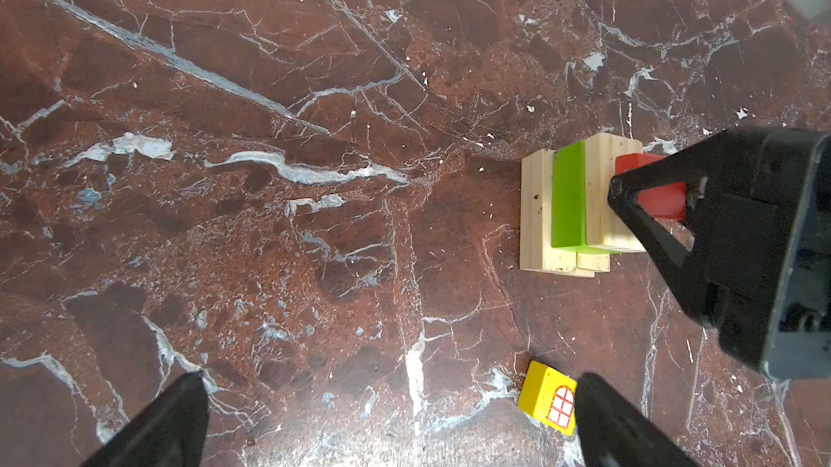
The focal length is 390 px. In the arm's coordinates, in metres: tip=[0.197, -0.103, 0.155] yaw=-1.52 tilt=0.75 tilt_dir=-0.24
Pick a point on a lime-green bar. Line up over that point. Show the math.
Lime-green bar: pixel (569, 203)
Where the gripper would land: (326, 329)
Error right in the image ≈ 0.139 m
Error up in the image ≈ 0.068 m
Image right, in the arm's axes = (cos(yaw), sin(yaw)) = (cos(-1.52), sin(-1.52)) = (0.051, -0.999)
Image up, in the arm's axes = (-sin(yaw), cos(yaw)) = (0.999, 0.051)
Move = error right × image right + error up × image up = 0.139 × (0.051, -0.999) + 0.068 × (0.999, 0.051) = (0.075, -0.135) m
Target = tip + move = (0.197, -0.103) + (0.075, -0.135) = (0.272, -0.238) m
Distance to move = √(0.075² + (-0.135)²) = 0.154 m
Lined up to begin with (within 0.02 m)? 0.154 ≥ 0.02, so no
